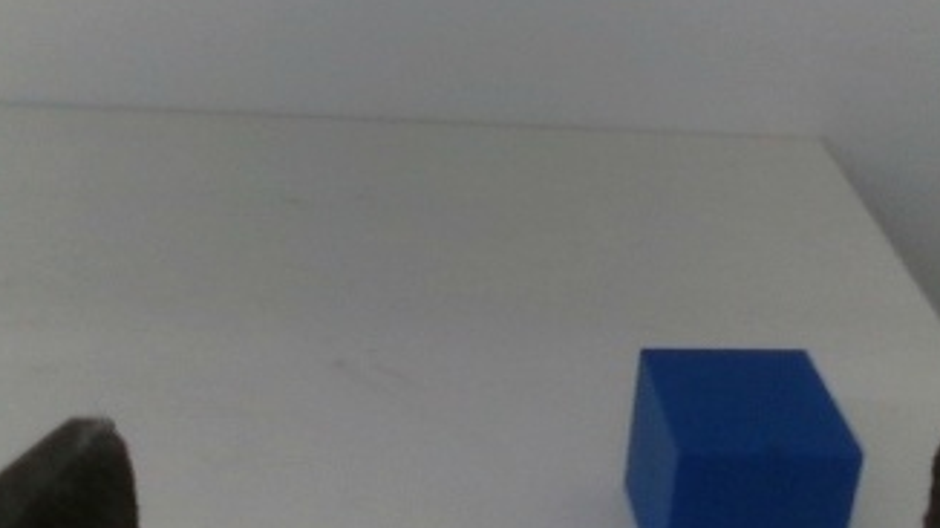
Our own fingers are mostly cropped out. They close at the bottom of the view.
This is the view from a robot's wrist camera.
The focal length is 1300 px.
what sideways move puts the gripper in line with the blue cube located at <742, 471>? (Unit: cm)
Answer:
Right 6.4 centimeters.
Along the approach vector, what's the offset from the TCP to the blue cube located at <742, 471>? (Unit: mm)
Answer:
188 millimeters.
